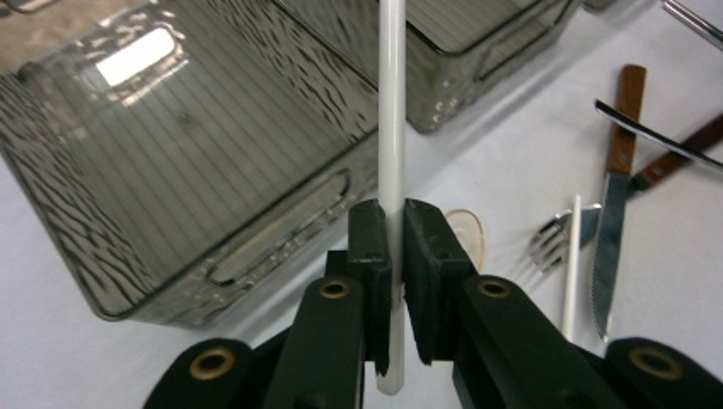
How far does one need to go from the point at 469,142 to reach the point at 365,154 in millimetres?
106

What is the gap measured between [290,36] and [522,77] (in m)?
0.175

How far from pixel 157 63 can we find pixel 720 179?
0.408 meters

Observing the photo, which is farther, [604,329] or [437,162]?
[437,162]

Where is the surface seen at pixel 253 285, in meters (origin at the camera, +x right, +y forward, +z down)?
(-0.061, 0.212, 0.047)

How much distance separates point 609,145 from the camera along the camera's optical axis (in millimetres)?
249

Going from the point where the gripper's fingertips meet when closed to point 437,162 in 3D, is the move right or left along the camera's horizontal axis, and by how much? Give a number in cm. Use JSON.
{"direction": "right", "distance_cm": 4.2}

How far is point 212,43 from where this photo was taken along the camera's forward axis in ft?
0.946

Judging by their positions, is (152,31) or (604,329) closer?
(604,329)

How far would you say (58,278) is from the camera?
0.221 meters

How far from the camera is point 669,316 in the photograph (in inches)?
8.32

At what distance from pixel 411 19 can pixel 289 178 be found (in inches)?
6.64

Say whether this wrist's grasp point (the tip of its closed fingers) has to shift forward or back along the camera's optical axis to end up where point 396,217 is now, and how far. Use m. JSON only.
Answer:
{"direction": "back", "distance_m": 0.022}

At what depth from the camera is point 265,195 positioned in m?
0.240

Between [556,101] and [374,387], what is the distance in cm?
23.3

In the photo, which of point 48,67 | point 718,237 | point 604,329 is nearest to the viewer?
point 604,329

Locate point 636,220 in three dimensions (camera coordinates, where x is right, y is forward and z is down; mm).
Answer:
(177, 234, 11)

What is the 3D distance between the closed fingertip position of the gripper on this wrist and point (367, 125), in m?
0.112

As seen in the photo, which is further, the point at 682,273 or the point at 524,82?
the point at 524,82

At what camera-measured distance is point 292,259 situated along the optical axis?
0.735 ft

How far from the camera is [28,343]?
0.676 feet

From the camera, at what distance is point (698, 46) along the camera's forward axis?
0.948 ft

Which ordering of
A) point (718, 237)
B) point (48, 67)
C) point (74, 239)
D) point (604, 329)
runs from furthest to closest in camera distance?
point (48, 67) → point (718, 237) → point (604, 329) → point (74, 239)

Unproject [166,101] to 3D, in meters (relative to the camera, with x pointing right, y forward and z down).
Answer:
(-0.142, 0.268, -0.075)

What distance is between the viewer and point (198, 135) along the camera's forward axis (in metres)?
0.257

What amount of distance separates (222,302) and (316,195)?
0.262 feet

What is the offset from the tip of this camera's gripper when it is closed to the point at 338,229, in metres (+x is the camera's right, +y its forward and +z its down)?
(-0.024, 0.119, 0.009)
